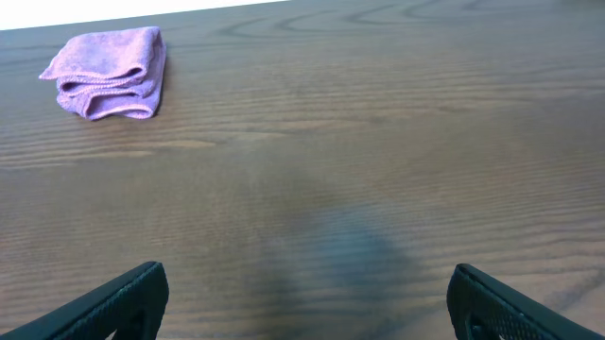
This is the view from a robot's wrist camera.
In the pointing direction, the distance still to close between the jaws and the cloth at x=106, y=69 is 0.282 metres.
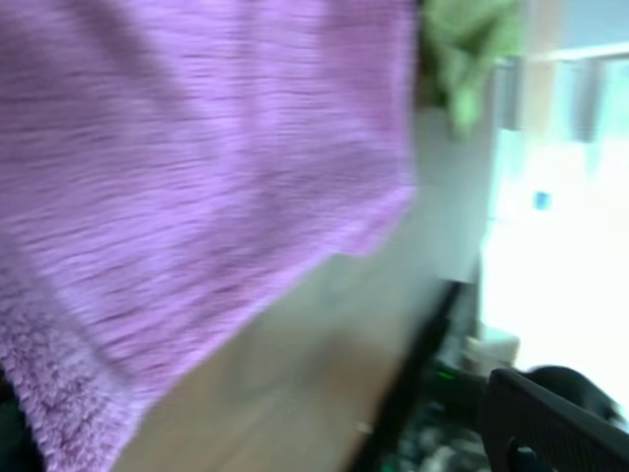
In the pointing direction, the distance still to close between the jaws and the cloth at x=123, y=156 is 0.065 metres.
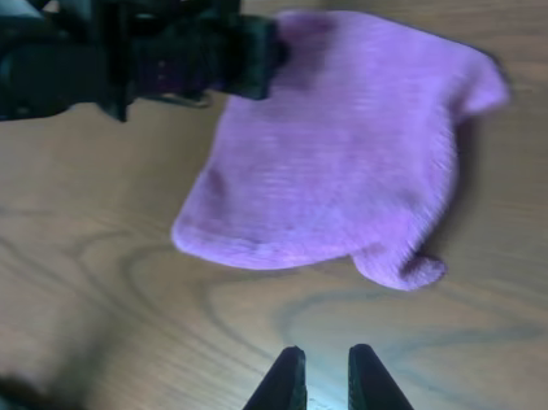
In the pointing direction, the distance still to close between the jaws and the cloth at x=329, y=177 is 0.282 metres.
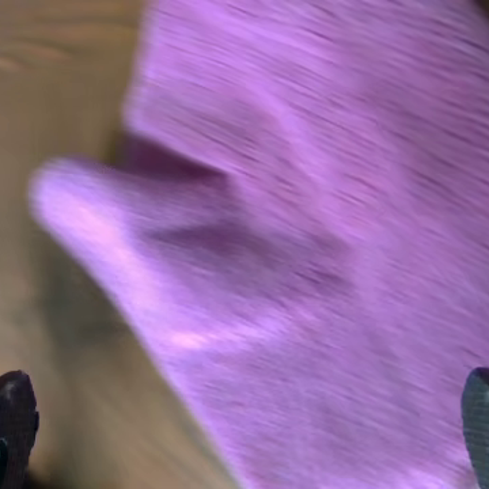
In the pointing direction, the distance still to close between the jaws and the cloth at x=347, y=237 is 0.095 metres.
